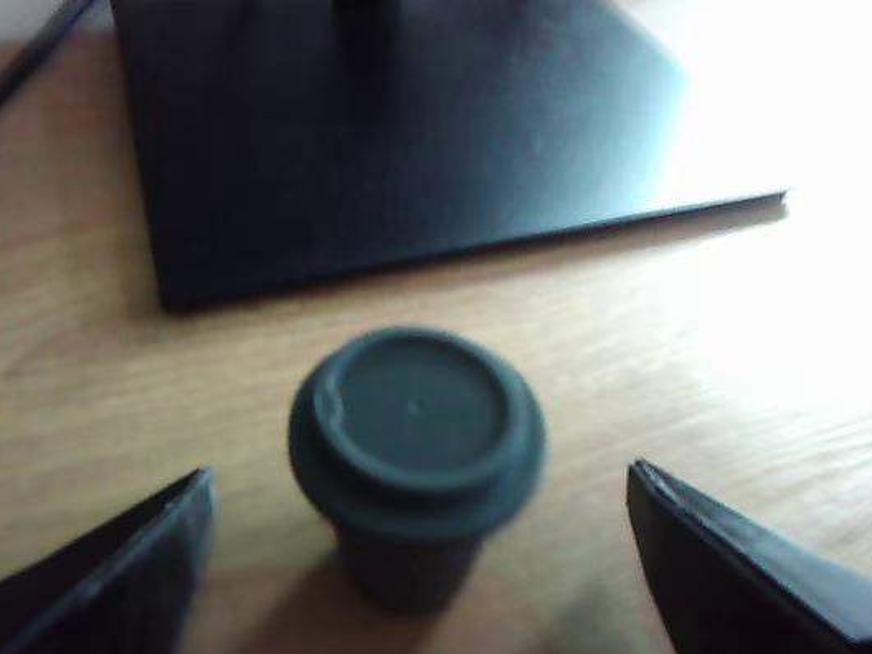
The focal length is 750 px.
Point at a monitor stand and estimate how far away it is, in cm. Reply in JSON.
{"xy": [332, 134], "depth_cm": 21.9}
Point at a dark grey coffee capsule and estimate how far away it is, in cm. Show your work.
Position in the image: (417, 428)
Edges: (308, 379), (495, 525)
Size in pixels = sqrt((495 - 308)^2 + (525 - 379)^2) = 237 px
Real size: about 3.2 cm
Depth = focal length * real size / size in pixels = 750 * 3.2 / 237 = 10.1 cm
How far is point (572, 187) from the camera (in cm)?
20.4
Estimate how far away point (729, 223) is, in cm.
20.6
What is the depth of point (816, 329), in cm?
17.6
